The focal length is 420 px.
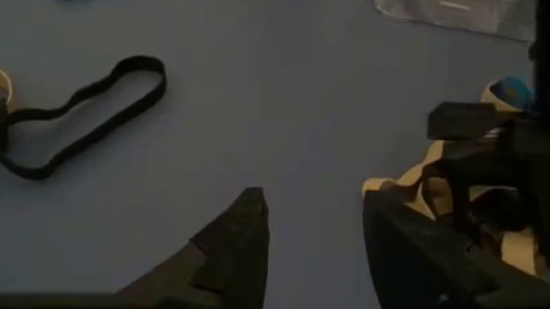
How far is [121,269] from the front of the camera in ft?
0.836

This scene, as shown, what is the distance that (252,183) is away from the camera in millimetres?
309

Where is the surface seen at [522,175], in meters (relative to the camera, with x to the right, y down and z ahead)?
(0.154, 0.013, 0.260)

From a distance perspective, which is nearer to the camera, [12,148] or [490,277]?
[490,277]

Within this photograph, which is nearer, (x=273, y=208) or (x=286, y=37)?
(x=273, y=208)

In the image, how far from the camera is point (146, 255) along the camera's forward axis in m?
0.262

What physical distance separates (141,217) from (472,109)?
0.218 metres

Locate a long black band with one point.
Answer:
(76, 114)

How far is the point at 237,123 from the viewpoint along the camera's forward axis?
0.346 meters

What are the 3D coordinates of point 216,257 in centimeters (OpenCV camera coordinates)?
(-1.0, 1.7, 7.0)

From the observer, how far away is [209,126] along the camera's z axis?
34.2cm

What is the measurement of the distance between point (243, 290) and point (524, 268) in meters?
0.244

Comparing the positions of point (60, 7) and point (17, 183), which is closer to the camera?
point (17, 183)

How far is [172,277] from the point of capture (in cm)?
6.3

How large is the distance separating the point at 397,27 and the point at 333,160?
0.759ft

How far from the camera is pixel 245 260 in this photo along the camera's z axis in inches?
2.86

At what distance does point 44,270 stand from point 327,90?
26.4cm

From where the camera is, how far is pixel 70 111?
0.334 m
